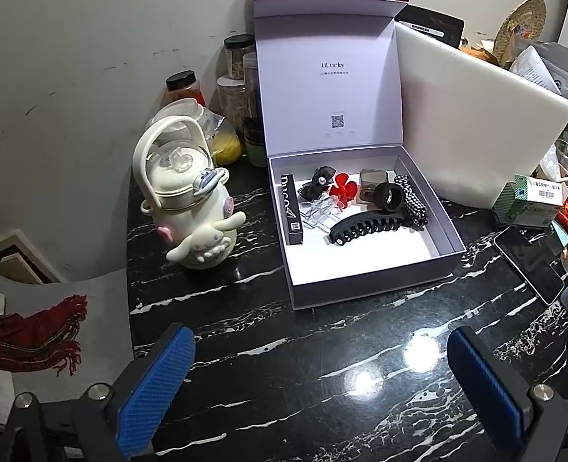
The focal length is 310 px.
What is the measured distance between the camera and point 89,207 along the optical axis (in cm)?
67.2

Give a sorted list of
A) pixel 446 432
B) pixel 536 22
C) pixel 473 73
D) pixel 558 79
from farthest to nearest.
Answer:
1. pixel 536 22
2. pixel 558 79
3. pixel 473 73
4. pixel 446 432

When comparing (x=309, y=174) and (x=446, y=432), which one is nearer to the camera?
(x=446, y=432)

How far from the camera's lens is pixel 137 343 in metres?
0.34

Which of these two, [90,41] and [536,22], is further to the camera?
[536,22]

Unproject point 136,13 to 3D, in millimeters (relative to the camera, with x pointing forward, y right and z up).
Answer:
(415, -286, 398)

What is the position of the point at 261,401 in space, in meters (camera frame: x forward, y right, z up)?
(0.299, -0.028, -0.185)

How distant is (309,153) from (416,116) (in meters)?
0.18

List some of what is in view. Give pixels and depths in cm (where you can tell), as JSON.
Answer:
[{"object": "black ring", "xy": [387, 198]}, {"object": "red flower clip", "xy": [345, 189], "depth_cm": 45.1}, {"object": "checkered band", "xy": [412, 201]}, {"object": "white character kettle", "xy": [192, 204], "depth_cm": 31.7}, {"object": "long black carton", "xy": [292, 211], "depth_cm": 42.8}, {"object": "open lilac gift box", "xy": [449, 243], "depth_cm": 37.2}]

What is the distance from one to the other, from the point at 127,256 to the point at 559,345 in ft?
2.18

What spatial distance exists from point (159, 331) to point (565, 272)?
0.64 m

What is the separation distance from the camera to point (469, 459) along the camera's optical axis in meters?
0.23

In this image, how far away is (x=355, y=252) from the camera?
0.41m

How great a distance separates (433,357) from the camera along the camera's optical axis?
1.025 feet

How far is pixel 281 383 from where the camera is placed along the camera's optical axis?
311 millimetres

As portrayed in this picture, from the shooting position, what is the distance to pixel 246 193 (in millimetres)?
499

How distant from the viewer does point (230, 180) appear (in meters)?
0.52

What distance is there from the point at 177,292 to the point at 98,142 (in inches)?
16.71
